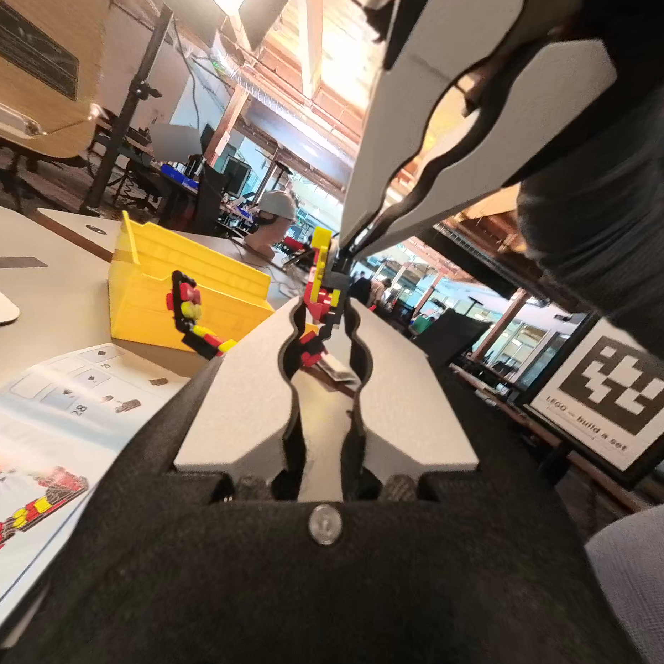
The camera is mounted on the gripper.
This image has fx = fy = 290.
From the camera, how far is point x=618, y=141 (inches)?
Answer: Roughly 7.1 in.
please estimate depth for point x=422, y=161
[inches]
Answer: Roughly 193.2 in.
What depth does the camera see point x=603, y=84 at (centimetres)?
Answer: Roughly 9.2 cm.
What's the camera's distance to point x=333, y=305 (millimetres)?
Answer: Roughly 132 mm.
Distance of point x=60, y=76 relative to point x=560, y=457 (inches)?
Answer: Roughly 40.4 in.
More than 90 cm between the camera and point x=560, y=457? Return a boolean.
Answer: False
